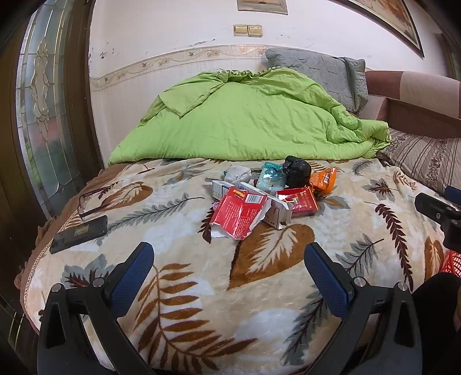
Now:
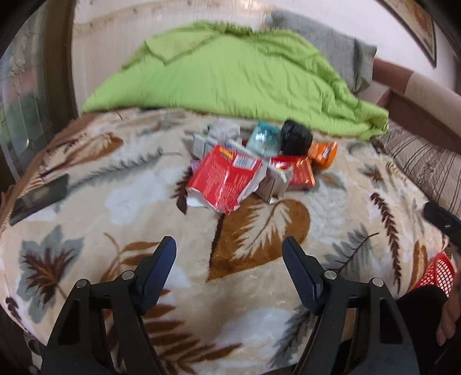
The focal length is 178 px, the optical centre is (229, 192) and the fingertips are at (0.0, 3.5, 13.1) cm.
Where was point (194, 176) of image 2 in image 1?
[215, 214]
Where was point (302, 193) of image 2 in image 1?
[308, 217]
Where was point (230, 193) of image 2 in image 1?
[244, 224]
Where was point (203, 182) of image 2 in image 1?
[222, 217]
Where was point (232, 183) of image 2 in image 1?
[245, 216]
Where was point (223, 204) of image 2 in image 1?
[239, 232]
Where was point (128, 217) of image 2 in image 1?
[163, 247]
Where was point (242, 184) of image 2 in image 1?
[252, 216]
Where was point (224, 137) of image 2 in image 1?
[237, 180]
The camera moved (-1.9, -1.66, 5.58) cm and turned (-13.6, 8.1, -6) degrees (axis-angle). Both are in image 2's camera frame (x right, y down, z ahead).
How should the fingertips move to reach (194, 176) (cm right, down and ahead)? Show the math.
Same point in image 1: (215, 214)
Lens distortion: small
Without the rotation = (215, 214) rotated by (13.6, -8.1, 6) degrees = (189, 169)
Shift in y = 169 − 176 = -7 px, too small to triangulate
Depth ≈ 21.6 cm
Right of the camera = (x − centre x) × depth / focal length = (194 − 229) × 21.6 / 178 = -4.2 cm
Down from the camera = (y − centre y) × depth / focal length = (176 − 192) × 21.6 / 178 = -1.9 cm
From the fingertips = (right, down, depth) − fingertips = (-4.2, -1.9, 21.6) − (0.0, 3.5, 13.1) = (-4.2, -5.4, 8.5) cm
Would closing now pinch that exact spot? no
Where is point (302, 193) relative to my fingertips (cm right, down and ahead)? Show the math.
Same point in image 1: (308, 217)
Lens distortion: too large to triangulate
Depth ≈ 28.0 cm
Right of the camera ≈ 12.2 cm
Down from the camera ≈ 0.2 cm
From the fingertips = (right, down, depth) − fingertips = (12.2, 0.2, 28.0) − (0.0, 3.5, 13.1) = (12.2, -3.3, 14.9) cm
Would closing now pinch that exact spot? no
